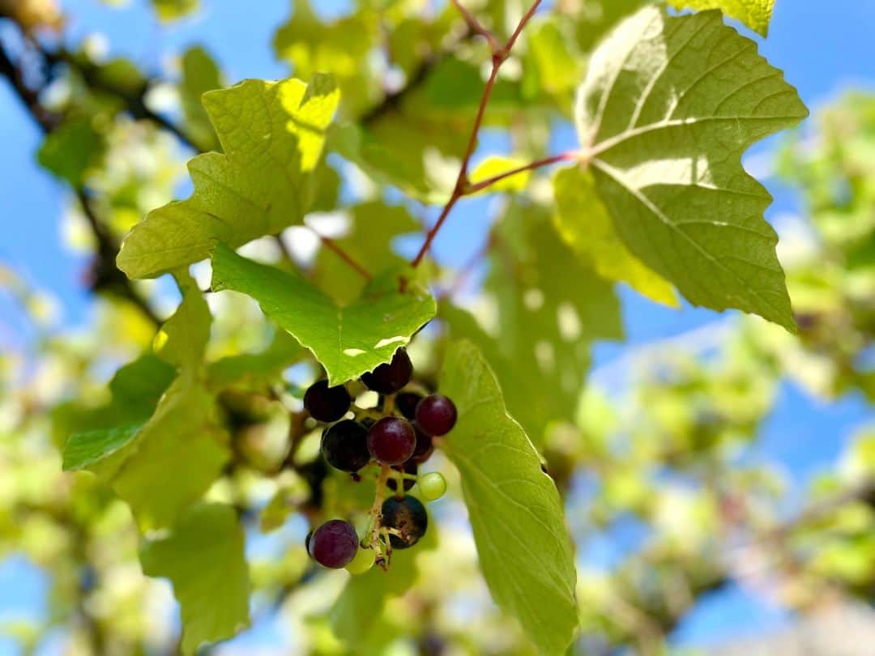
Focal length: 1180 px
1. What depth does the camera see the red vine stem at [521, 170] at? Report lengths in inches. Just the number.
16.4
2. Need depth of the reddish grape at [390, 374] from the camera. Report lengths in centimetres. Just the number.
36.2
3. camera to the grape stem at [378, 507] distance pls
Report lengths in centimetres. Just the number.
34.5
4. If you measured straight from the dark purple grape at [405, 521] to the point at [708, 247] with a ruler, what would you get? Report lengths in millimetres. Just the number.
135
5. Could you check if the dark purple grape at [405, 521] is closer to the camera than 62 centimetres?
yes
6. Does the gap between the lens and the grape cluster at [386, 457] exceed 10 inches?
yes
